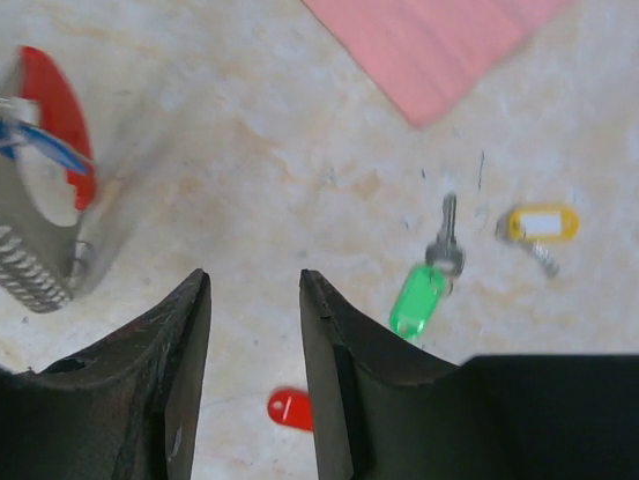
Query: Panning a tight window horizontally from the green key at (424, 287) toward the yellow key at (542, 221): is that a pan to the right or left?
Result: right
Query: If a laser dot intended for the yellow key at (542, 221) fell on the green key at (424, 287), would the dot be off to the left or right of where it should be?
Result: left
